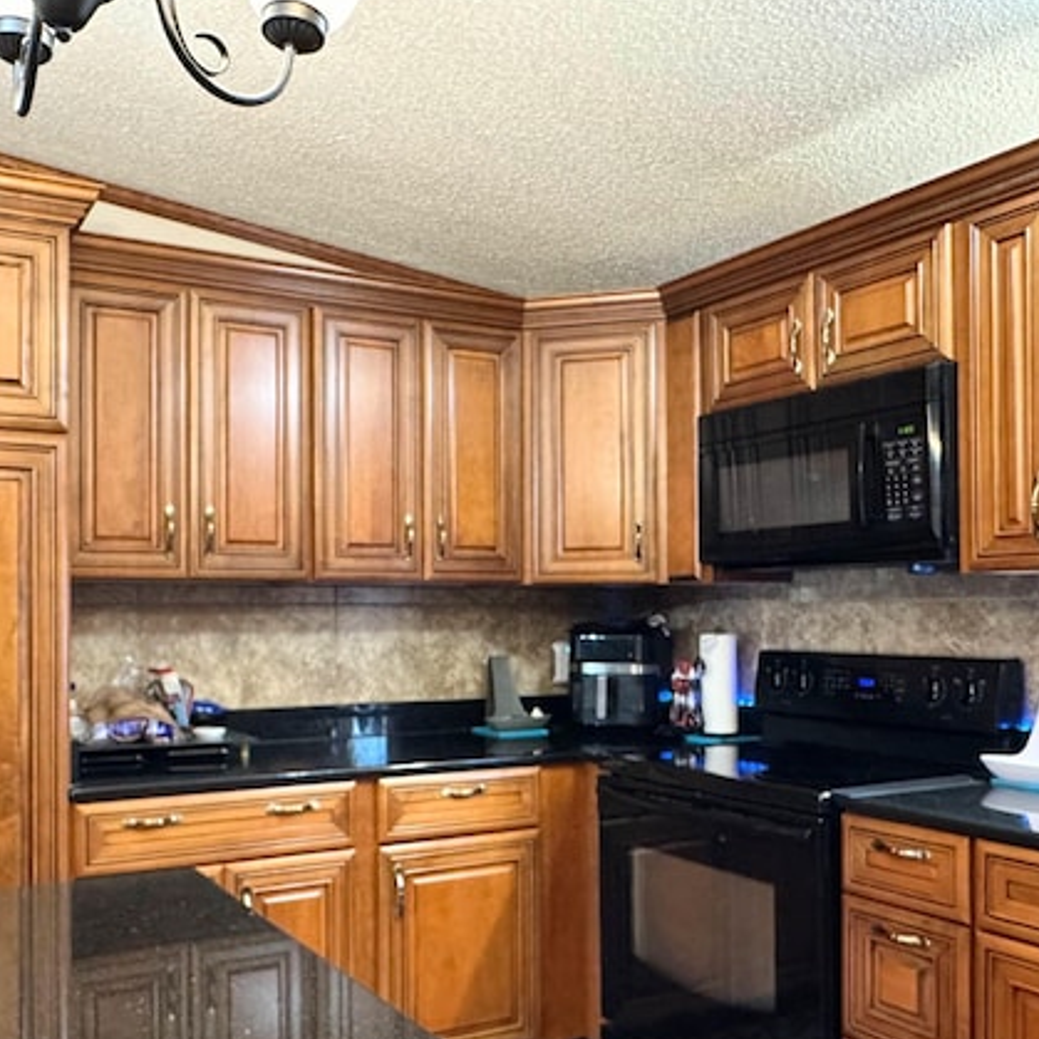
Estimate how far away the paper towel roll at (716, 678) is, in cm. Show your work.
Edges: (718, 632), (719, 736)
Real size ≈ 30.2 cm
Size in pixels = √((719 - 718)² + (736 - 632)²) = 104 px
Focal length ≈ 1130 px
Depth = focal length × real size / size in pixels = 1130 × 30.2 / 104 = 328.1 cm
